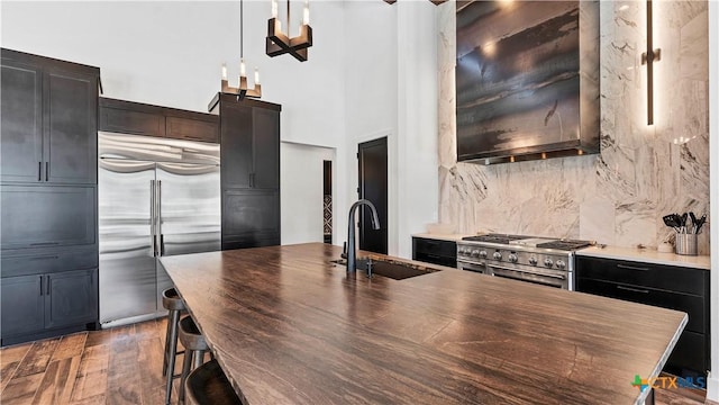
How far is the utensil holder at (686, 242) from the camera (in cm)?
252.3
